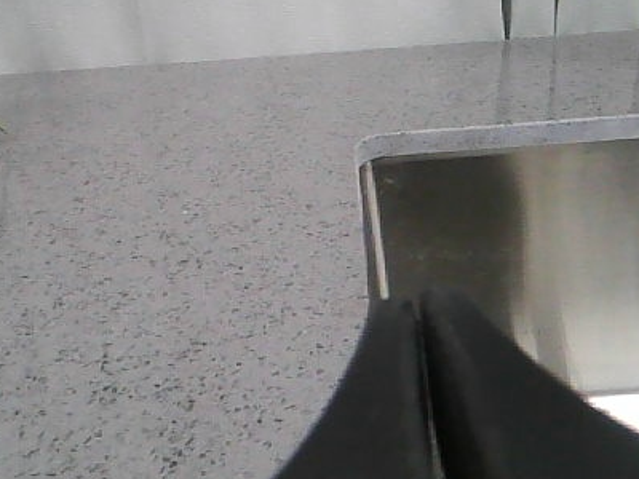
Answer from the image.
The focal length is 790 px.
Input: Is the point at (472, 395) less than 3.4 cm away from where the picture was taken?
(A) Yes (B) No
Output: (B) No
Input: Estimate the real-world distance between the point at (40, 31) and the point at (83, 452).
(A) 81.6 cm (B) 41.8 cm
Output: (B) 41.8 cm
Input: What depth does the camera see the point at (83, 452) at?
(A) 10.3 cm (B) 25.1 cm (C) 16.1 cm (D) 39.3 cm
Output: (B) 25.1 cm
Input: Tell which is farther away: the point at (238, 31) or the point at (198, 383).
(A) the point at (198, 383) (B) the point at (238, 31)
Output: (B) the point at (238, 31)
